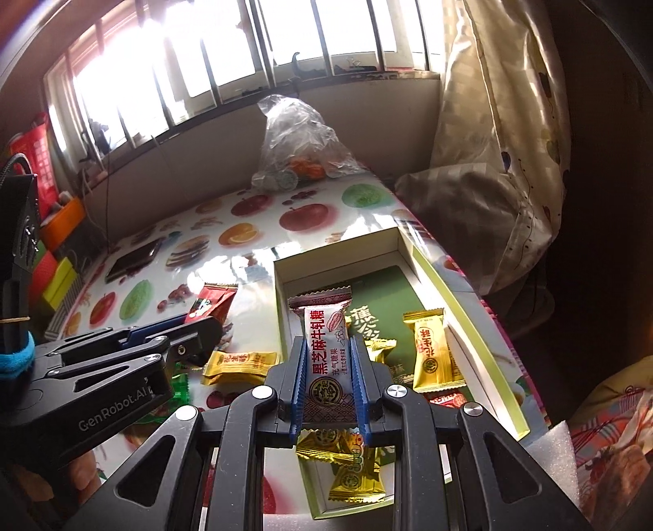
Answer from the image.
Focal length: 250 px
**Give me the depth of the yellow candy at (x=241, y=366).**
0.200 m

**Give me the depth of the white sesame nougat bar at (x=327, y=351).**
0.110 m

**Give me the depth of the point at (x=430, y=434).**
0.056 m

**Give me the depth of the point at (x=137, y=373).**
0.064 m

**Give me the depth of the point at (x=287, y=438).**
0.064 m

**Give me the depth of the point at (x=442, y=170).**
0.517 m

